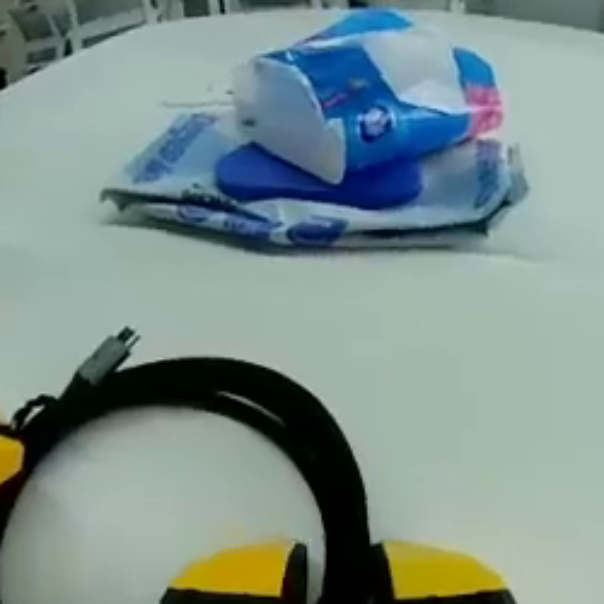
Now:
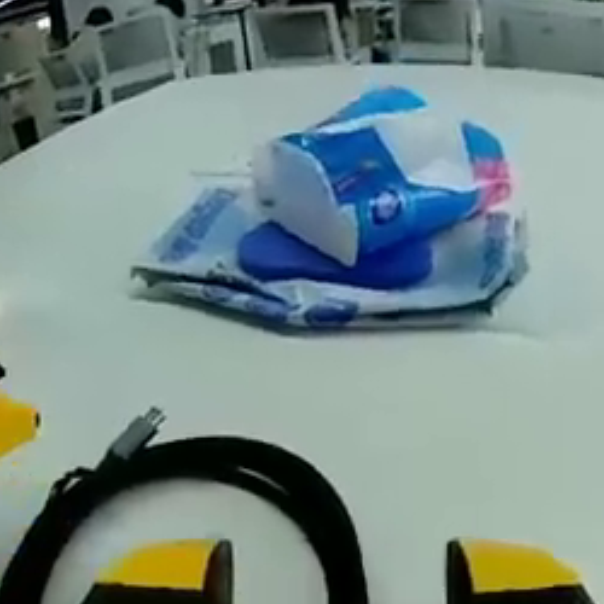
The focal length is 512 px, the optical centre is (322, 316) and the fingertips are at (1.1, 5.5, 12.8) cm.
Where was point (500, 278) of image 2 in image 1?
[497, 198]
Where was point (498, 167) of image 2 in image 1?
[489, 95]
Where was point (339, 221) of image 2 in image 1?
[325, 136]
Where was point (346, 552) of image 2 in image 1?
[345, 488]
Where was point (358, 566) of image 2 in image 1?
[360, 505]
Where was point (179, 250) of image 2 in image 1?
[153, 172]
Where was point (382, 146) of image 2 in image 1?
[371, 64]
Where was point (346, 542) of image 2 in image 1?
[346, 476]
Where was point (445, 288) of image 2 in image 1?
[439, 208]
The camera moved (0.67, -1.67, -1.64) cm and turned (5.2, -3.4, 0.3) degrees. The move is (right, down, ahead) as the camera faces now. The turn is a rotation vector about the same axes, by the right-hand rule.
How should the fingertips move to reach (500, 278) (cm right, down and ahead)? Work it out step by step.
Same point in image 1: (497, 198)
Lens distortion: too large to triangulate
Depth by eye ≈ 26.0 cm
Right of the camera ≈ 9.4 cm
Down from the camera ≈ -2.0 cm
From the fingertips = (right, down, depth) - fingertips = (9.4, -2.0, 26.0) - (1.1, 5.5, 12.8) = (8.3, -7.5, 13.2) cm
Is that point where the fingertips would close? no
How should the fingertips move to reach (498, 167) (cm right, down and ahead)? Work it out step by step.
Same point in image 1: (489, 95)
Lens distortion: too large to triangulate
Depth by eye ≈ 29.7 cm
Right of the camera ≈ 11.0 cm
Down from the camera ≈ -9.3 cm
From the fingertips = (right, down, depth) - fingertips = (11.0, -9.3, 29.7) - (1.1, 5.5, 12.8) = (9.9, -14.8, 16.9) cm
Is that point where the fingertips would close? no
